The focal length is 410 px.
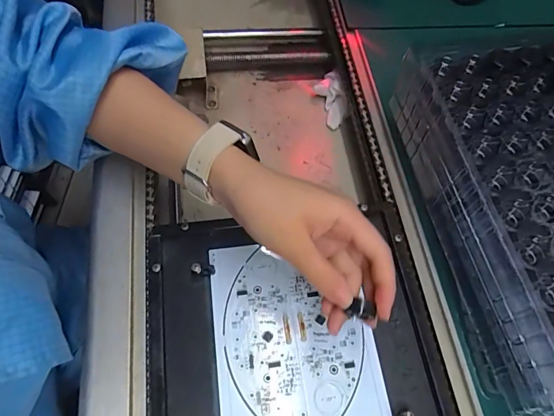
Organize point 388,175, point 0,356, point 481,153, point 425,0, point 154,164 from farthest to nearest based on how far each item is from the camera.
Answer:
point 425,0, point 388,175, point 154,164, point 481,153, point 0,356

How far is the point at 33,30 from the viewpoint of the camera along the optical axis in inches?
12.44

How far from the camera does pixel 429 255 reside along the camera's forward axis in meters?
0.375

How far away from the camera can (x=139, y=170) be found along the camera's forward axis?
1.323ft

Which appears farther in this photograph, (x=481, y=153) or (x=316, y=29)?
(x=316, y=29)

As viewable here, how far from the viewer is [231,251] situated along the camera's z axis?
37.5 centimetres

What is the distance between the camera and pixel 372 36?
20.23 inches

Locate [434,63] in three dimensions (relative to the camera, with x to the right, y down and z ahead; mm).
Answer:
(135, -123, 338)

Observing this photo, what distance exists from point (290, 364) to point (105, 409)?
0.462 feet

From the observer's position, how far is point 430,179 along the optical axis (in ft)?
1.183

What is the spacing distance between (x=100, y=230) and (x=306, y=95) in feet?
1.191

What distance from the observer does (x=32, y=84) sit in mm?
286

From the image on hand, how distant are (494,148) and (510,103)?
5.3 centimetres

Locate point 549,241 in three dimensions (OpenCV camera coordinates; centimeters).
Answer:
(18.2, 2.2, 26.3)

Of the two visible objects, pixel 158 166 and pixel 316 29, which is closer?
pixel 158 166

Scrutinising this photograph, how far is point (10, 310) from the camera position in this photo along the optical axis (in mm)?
259

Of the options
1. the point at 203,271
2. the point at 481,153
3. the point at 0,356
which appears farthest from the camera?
the point at 203,271

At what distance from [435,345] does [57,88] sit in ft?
1.178

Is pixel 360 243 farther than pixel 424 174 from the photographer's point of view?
No

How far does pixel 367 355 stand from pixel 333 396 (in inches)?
1.72

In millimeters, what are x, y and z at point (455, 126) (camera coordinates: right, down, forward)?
(136, -62, 303)

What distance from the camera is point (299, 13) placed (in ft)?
2.248

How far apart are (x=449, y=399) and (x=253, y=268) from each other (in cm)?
19.6
